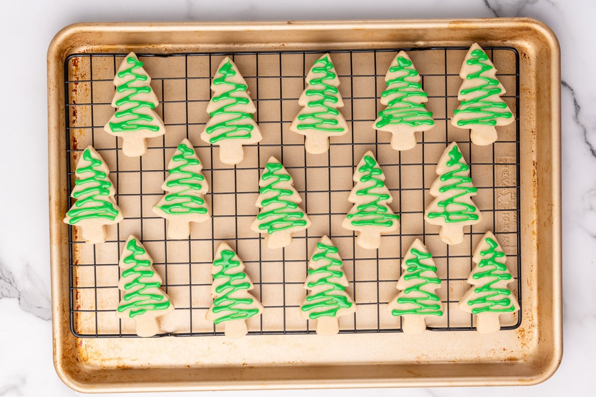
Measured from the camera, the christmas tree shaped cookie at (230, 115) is 19.5 inches away.
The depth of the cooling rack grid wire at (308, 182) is 20.5 inches.
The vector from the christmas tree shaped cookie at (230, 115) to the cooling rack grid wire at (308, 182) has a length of 3.7 inches.
